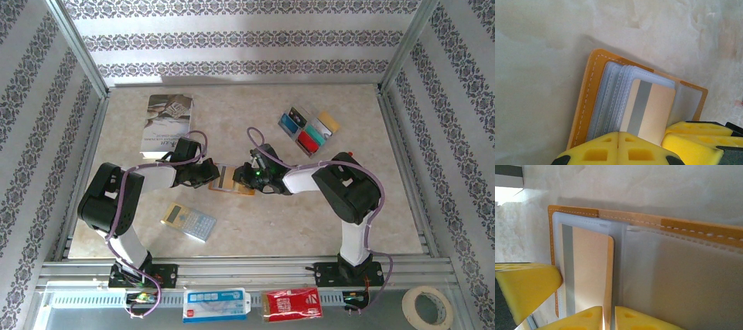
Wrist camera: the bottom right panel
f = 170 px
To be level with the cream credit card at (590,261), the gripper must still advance 0.027 meters.
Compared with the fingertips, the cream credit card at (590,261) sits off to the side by 0.012 meters left.
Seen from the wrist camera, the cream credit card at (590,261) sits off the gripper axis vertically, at 0.018 meters up.
